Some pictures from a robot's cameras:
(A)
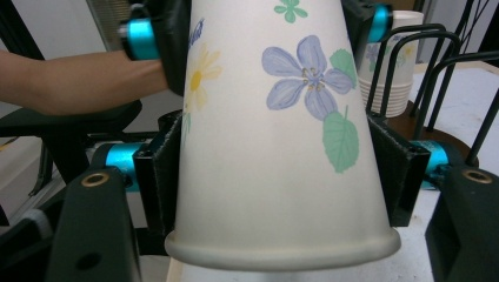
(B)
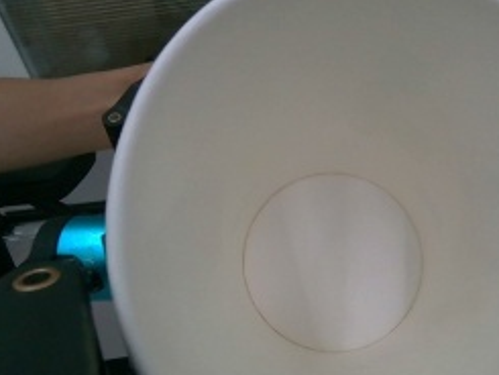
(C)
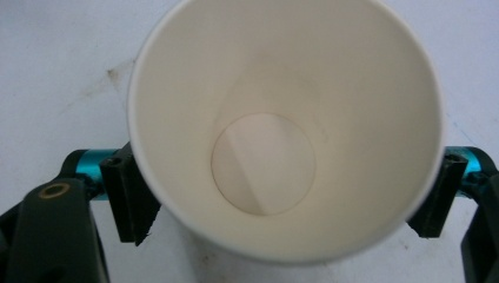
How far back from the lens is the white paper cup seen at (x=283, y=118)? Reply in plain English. About 14.2 cm from the camera.
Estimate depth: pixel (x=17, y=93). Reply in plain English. About 14.3 cm.
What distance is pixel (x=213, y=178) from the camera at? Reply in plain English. It's roughly 13.1 cm from the lens.
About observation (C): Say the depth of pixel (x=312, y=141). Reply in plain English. Roughly 13.5 cm from the viewpoint.
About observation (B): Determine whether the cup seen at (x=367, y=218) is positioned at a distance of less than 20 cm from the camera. yes
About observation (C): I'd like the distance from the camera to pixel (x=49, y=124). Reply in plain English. The camera is 13.8 cm from pixel (x=49, y=124).
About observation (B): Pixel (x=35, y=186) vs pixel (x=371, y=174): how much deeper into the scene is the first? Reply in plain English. Pixel (x=35, y=186) sits 29.1 cm further back.
